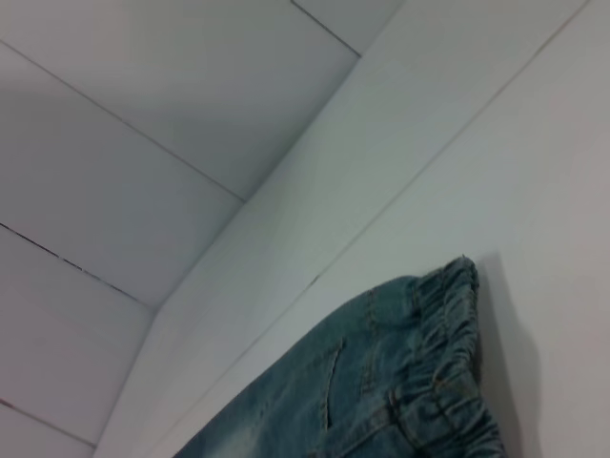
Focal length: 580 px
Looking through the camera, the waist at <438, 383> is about 10.2 inches away.
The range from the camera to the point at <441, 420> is 10.0 inches.
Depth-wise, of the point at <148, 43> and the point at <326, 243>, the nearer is the point at <326, 243>.
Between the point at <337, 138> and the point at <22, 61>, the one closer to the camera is the point at <337, 138>.
